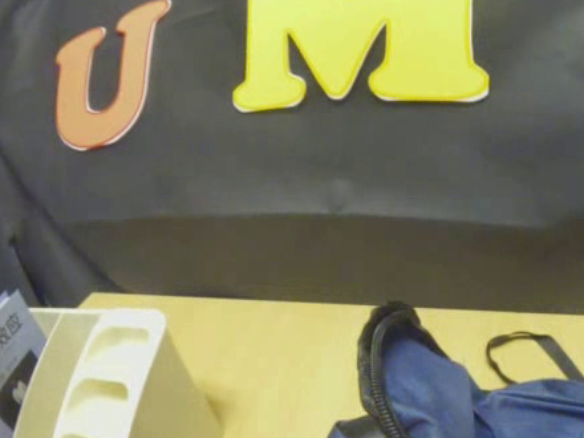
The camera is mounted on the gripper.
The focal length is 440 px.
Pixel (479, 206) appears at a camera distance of 55 centimetres.
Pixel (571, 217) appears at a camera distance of 50 centimetres.
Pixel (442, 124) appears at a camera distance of 54 centimetres.
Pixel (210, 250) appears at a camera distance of 80 centimetres.
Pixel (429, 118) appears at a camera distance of 55 centimetres.
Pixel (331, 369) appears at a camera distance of 58 centimetres.
